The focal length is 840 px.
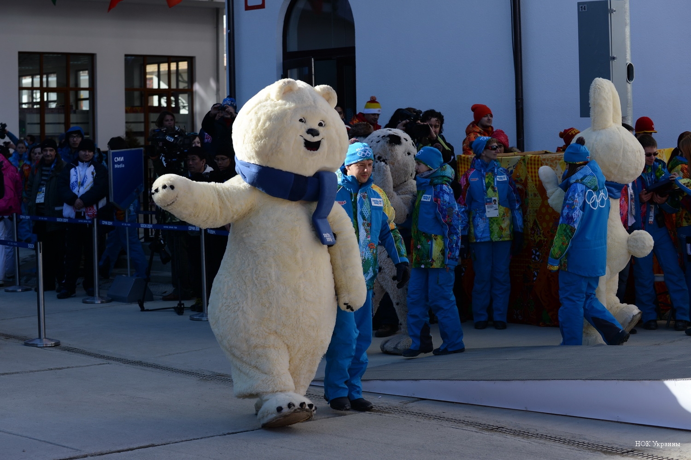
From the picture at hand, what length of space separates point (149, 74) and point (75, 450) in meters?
16.9

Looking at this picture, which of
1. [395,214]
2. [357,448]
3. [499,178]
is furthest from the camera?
[499,178]

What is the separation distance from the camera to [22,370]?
6.68 meters

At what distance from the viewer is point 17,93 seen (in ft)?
59.9

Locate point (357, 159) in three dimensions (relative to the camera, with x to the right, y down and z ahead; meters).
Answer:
(0.08, -0.49, 5.88)

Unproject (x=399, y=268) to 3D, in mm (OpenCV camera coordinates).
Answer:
(373, 264, 5867)

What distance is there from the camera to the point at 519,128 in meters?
10.6

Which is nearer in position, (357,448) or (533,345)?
(357,448)

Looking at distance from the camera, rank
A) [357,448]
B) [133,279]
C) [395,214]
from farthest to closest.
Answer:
1. [133,279]
2. [395,214]
3. [357,448]

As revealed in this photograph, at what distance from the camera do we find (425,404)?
5688mm

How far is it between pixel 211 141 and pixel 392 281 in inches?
187

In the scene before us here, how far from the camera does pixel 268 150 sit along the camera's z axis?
482 cm

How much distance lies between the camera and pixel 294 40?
13.6 m

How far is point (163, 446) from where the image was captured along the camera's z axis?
4504 mm

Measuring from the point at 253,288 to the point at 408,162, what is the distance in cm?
307

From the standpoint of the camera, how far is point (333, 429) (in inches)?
196

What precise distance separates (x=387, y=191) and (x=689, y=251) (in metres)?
3.15

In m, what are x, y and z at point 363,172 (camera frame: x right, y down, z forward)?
(0.13, -0.40, 5.88)

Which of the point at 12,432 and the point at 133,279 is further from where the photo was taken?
the point at 133,279

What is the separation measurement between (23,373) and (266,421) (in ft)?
9.10

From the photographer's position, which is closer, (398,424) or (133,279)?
(398,424)

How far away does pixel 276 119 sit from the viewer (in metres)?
4.82

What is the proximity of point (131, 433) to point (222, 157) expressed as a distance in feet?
15.3
